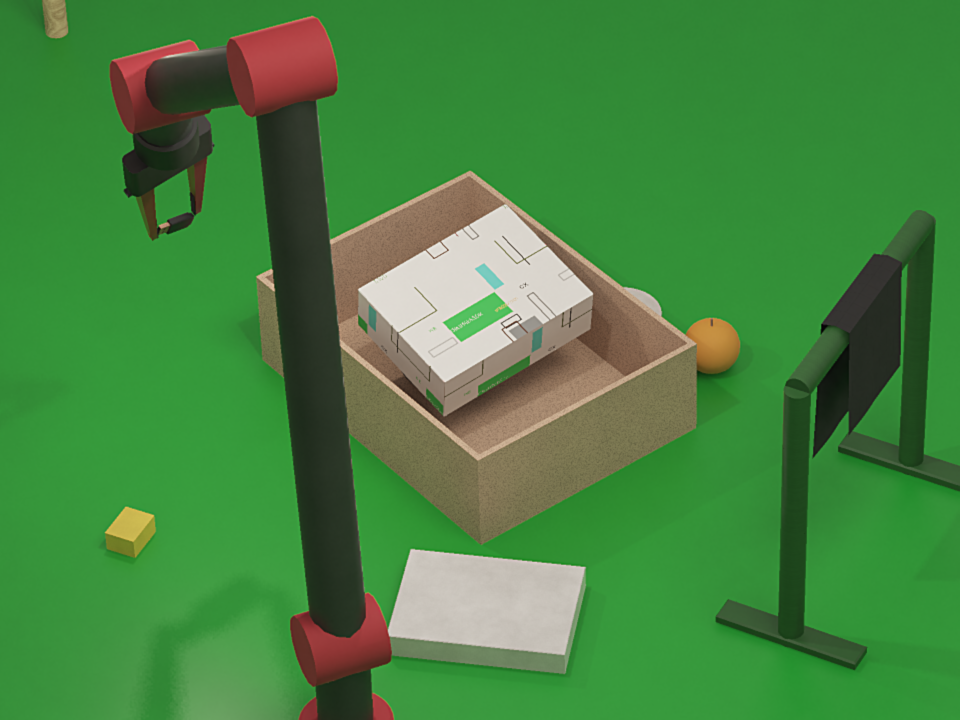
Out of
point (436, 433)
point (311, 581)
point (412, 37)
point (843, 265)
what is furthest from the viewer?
point (412, 37)

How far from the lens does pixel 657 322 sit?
476.2cm

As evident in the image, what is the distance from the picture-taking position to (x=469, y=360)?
15.460 ft

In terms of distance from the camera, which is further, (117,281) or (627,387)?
(117,281)

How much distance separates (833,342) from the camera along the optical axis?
436.2 centimetres

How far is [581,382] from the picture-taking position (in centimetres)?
486.4

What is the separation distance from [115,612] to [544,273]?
60.9cm

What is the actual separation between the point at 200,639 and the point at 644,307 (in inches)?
24.56

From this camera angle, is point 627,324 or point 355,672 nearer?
point 355,672

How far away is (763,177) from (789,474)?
832 millimetres

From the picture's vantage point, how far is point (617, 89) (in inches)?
208.13

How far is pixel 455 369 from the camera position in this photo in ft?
15.434

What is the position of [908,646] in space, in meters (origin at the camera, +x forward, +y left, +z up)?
(4.530, -0.444, -0.297)

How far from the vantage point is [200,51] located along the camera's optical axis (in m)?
4.125

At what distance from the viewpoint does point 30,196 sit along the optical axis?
16.913 ft

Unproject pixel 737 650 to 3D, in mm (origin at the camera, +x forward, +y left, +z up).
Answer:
(4532, -267, -301)

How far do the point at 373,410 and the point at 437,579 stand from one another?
244mm
